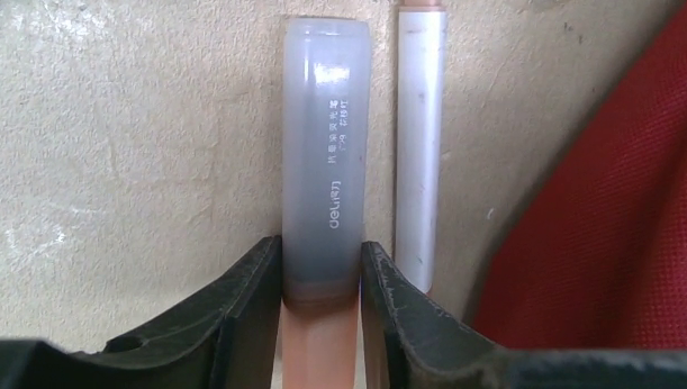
Q: Can you tell how far the student bag @ (x=672, y=178) is from the camera? Report lengths in centimetres. Number only.
A: 11.8
Q: Looking at this photo, what's the depth of the slim white pen @ (x=419, y=133)? Report lengths in centimetres. Number only.
A: 14.1
Q: Tell me the distance from the camera to the grey-capped marker @ (x=324, y=155). Report lengths in centimetres. Number only.
A: 12.9
